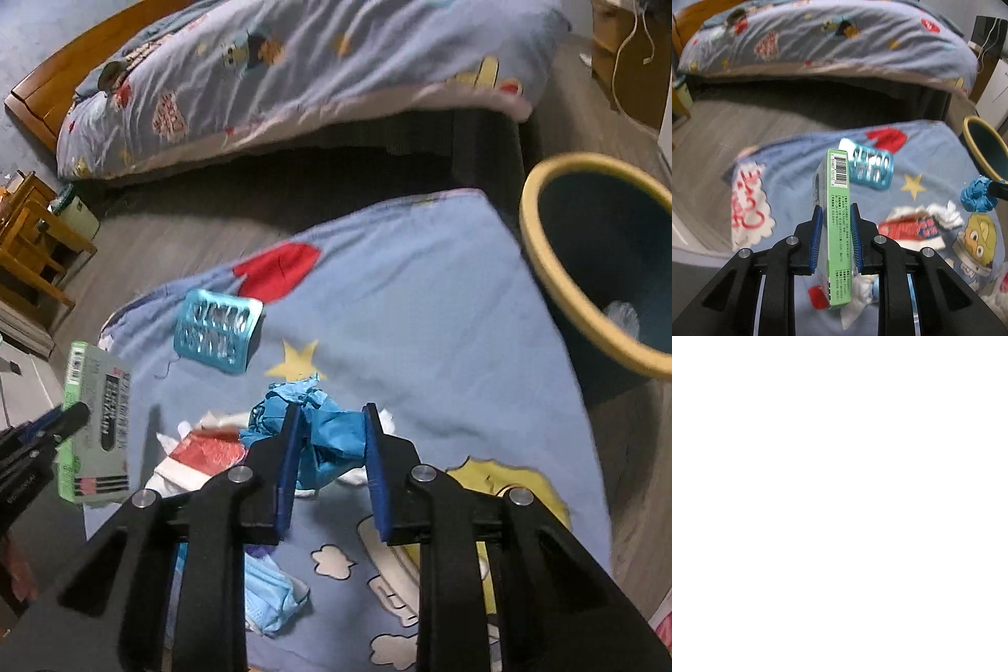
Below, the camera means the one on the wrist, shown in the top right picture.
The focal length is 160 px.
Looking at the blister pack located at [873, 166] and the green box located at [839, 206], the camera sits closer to the green box.
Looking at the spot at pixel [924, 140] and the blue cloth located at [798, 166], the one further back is the spot at pixel [924, 140].
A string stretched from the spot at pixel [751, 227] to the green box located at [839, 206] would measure 16.4cm.
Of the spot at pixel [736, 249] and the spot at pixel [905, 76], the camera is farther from the spot at pixel [905, 76].
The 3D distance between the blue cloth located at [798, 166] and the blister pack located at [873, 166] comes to 12.3cm.
